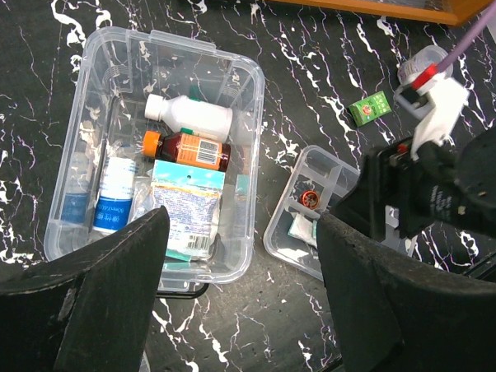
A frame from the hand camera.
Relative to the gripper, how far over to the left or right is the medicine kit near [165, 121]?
Best guess: 9.4 centimetres left.
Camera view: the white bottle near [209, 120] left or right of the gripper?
Easy: left.
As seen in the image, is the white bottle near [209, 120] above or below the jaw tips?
In the image, the white bottle near [209, 120] is above the jaw tips.
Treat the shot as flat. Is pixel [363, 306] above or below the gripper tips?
Pixel [363, 306] appears below the gripper tips in the shot.
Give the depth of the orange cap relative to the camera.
36.2 centimetres, roughly.
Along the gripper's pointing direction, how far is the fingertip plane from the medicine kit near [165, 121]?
Roughly 21.5 centimetres.
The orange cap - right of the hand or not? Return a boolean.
False
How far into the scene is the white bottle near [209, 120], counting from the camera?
Its depth is about 37.6 centimetres.
